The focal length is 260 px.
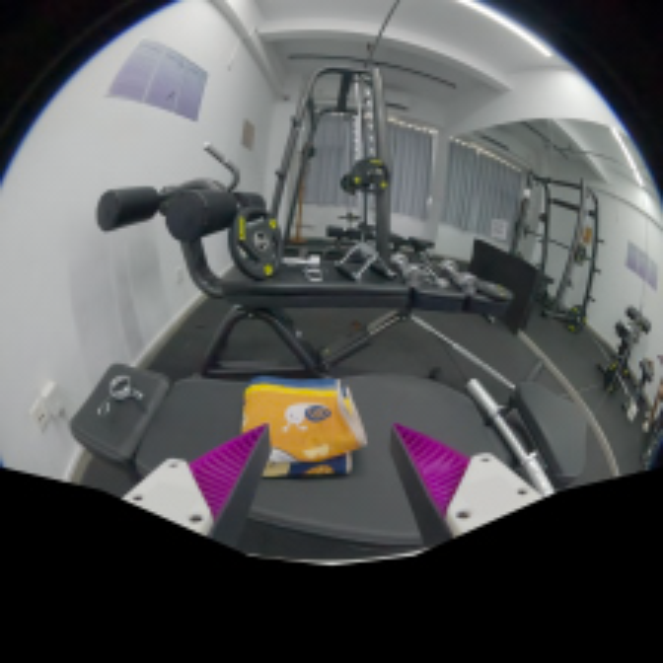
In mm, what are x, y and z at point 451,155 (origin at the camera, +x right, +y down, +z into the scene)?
(2313, -3387, 3729)

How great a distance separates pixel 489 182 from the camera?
3.947 metres

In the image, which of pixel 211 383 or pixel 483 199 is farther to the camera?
pixel 483 199

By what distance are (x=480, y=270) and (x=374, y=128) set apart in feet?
6.832

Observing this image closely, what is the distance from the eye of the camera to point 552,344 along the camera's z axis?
200.9 centimetres

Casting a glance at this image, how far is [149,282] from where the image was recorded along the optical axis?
119.9cm

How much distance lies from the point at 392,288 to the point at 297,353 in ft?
1.549

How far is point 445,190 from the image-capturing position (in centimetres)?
414.3

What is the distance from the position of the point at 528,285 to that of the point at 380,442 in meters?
2.458

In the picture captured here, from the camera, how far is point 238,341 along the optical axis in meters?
1.598

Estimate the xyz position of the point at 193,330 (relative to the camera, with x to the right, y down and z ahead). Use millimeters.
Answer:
(-948, -4, 1607)

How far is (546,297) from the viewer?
3.463m

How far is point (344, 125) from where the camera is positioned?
3432 millimetres

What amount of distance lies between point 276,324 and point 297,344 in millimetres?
125

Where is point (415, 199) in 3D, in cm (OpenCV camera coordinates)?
(159.0, -247.3, 427.6)

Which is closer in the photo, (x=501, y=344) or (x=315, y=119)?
(x=501, y=344)

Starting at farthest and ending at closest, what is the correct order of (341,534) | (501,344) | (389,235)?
(389,235)
(501,344)
(341,534)

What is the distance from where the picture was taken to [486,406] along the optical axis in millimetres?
548

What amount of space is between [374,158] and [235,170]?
1534 mm

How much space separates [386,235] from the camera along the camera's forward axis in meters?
2.202

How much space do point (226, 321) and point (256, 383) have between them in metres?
0.630

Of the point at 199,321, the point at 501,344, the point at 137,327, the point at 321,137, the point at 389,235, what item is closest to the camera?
the point at 137,327
